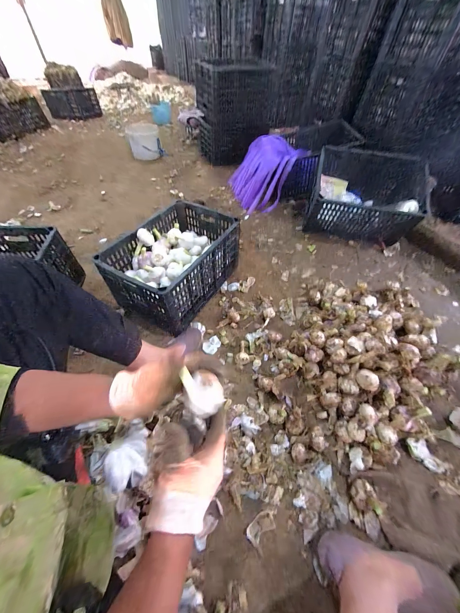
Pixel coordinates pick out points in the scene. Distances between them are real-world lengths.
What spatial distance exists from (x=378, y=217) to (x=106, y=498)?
1.228 metres

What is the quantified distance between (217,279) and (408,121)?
1.153 meters

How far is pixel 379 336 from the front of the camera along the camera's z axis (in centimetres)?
62.1

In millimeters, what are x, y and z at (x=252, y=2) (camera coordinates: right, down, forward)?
(180, -2387, 1730)

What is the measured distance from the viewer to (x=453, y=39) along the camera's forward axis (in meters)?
0.872

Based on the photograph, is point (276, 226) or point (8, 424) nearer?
point (8, 424)

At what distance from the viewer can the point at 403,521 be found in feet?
1.559

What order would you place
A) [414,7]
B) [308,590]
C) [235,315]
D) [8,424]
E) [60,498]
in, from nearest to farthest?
[60,498]
[8,424]
[308,590]
[235,315]
[414,7]

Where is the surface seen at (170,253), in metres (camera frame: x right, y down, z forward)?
(-0.218, -0.194, 0.801)

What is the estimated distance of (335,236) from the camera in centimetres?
111.6

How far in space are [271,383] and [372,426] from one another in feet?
0.832

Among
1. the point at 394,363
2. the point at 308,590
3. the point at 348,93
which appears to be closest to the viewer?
the point at 308,590

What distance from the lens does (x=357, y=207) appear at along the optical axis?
93.5 centimetres

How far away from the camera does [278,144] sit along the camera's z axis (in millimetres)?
1176

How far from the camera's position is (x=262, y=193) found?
4.038ft

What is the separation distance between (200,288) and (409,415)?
0.687 meters

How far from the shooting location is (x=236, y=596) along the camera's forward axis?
0.422 meters

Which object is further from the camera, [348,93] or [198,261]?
[348,93]

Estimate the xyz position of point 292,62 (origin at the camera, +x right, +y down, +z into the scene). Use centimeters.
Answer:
(49.3, -192.9, 174.1)

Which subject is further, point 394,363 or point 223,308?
point 223,308

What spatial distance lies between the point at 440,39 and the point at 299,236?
0.888 meters

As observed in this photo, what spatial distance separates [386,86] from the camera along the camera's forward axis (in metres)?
1.081

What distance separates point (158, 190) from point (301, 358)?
1366 millimetres
